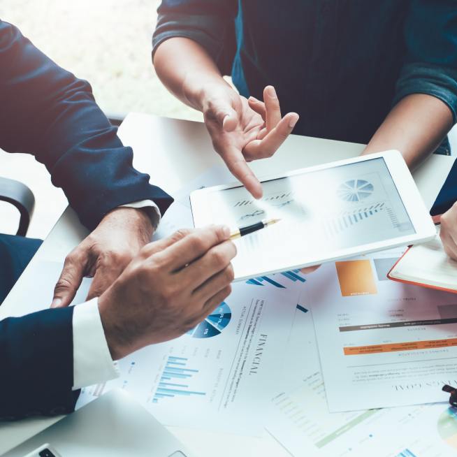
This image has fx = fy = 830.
Give me the range from the camera to the financial report paper at (213, 363).
[A] 31.2in
[B] 16.0in
A

I'd like the distance from the camera to pixel (403, 271).
[A] 33.5in
[B] 70.4in
A

Tell me how far it is between the financial report paper at (213, 363) and pixel (447, 309).
[A] 4.8in
[B] 9.5in
B

i need the depth for pixel (298, 230)
[A] 33.5in
[B] 18.7in
A

Does the gap between the lens and pixel (447, 309) exceed 20in?
[A] No
[B] Yes
B

Depth of pixel (409, 321) from the viewer?
[A] 33.0in
[B] 23.1in
A

